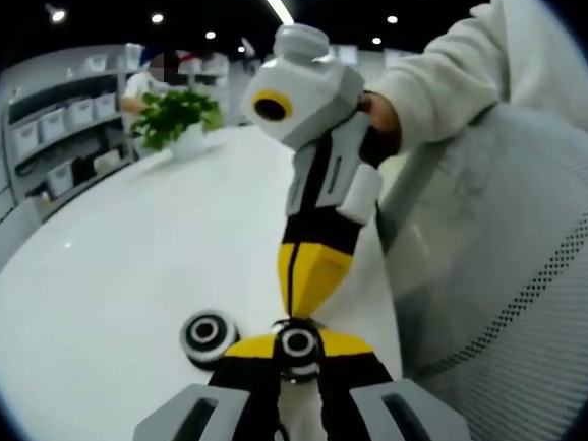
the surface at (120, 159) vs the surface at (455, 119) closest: The surface at (455, 119).
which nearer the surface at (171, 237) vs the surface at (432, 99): The surface at (432, 99).
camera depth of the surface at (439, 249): 0.181 m.
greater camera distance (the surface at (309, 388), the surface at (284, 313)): The surface at (284, 313).
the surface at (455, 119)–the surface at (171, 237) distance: 0.381 m.
